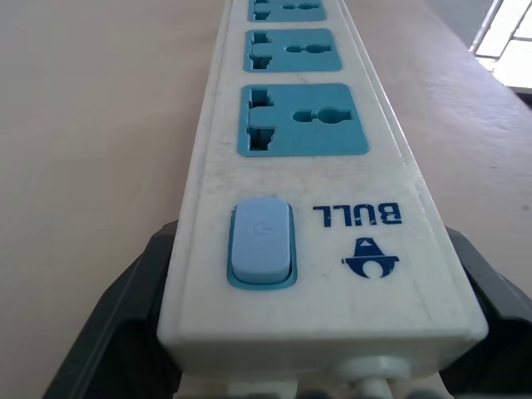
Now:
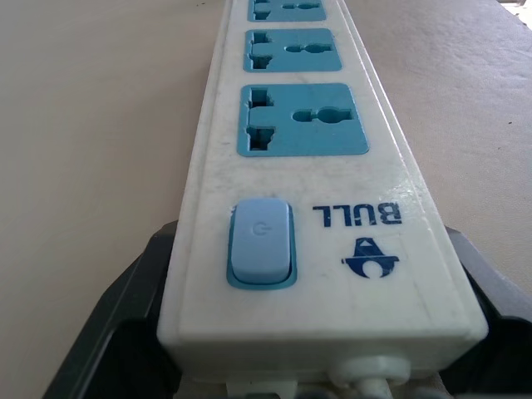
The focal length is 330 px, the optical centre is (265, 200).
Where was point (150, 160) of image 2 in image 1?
[168, 171]
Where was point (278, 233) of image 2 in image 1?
moved
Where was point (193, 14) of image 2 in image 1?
[205, 47]
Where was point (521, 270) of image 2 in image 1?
hidden
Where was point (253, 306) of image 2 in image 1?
moved
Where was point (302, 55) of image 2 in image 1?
moved
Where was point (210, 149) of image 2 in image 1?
moved
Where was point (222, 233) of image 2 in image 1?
moved
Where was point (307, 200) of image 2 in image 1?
moved
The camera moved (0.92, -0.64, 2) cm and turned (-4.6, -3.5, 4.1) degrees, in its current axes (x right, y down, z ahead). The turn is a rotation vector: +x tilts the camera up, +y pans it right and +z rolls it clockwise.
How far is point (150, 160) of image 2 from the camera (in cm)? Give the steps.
Match in image 1: (168, 171)
Lens distortion: small
With the camera's turn undone = (168, 171) rotated by (4.6, 3.5, -4.1) degrees = (186, 151)
Parallax in x = 186 − 150 = 36 px
Pixels from centre = 186 − 265 = -79 px
Depth = (focal length × move right − pixels from centre × move ahead) ÷ parallax = (330 × 0.92 − (-79) × 2) ÷ 36 = (303.6 − (-158)) ÷ 36 = 461.6 ÷ 36 = 12.8 cm
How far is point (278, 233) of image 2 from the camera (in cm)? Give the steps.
Match in image 1: it moved, so can't triangulate
Estimated depth ≈ 6.2 cm
